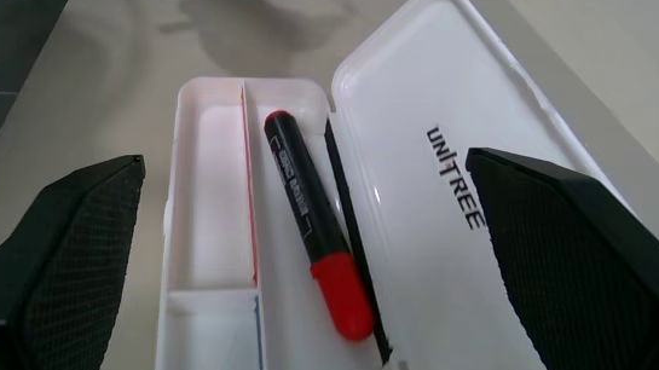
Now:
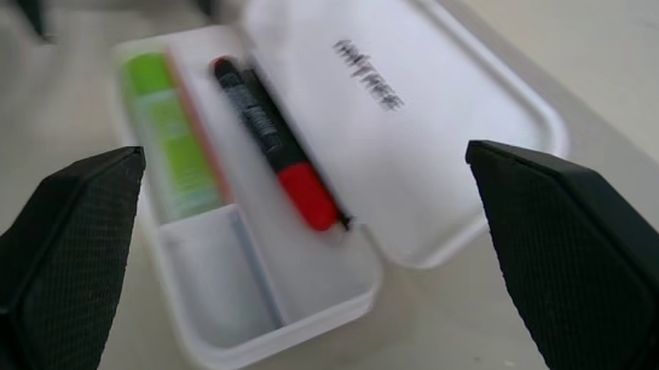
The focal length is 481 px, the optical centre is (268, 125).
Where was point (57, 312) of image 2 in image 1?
on the gripper
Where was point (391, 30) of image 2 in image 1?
[495, 130]
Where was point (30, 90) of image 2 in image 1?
[104, 107]
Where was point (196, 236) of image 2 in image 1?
[208, 312]
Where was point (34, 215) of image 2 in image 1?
on the gripper
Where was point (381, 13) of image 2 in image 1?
[488, 107]
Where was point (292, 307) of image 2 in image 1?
out of view
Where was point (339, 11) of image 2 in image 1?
[438, 94]
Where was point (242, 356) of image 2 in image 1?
out of view
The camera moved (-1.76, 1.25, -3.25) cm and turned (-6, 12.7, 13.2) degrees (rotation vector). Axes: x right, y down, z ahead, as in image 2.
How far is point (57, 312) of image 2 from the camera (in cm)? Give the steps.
Same point in image 1: it moves with the camera, so can't triangulate
Depth ≈ 6.1 cm
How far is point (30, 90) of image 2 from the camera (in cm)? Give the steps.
Same point in image 1: (104, 107)
Lens distortion: small
Without the rotation = (104, 107) rotated by (6, -12.7, -13.2) degrees = (-33, 107)
Disparity in x = -33 − 30 = -63 px
Pixels from centre = -33 − 268 = -301 px
Depth = (focal length × move right − pixels from centre × move ahead) / disparity = (481 × (-1.76) − (-301) × (-3.25)) / (-63) = (-846.56 − 978.25) / (-63) = -1824.81 / (-63) = 29.0 cm
